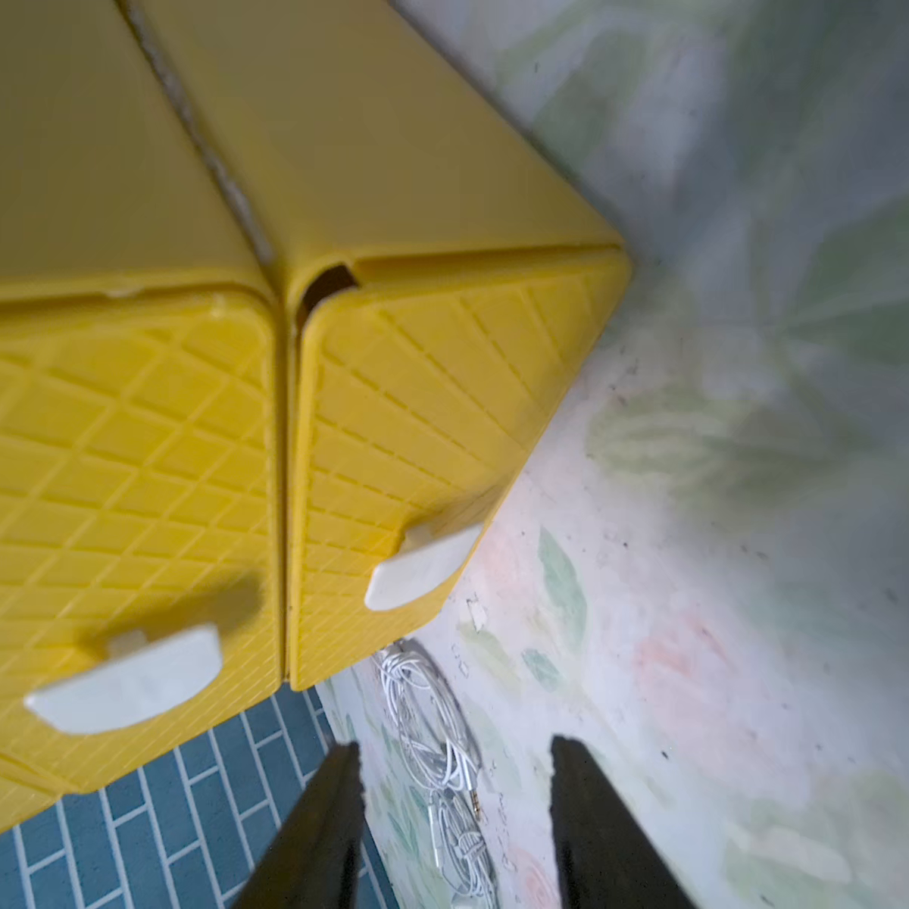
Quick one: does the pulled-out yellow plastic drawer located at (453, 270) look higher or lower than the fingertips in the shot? higher
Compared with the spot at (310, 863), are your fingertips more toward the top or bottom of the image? top
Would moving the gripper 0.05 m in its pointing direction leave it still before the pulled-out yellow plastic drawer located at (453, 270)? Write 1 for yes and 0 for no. 0
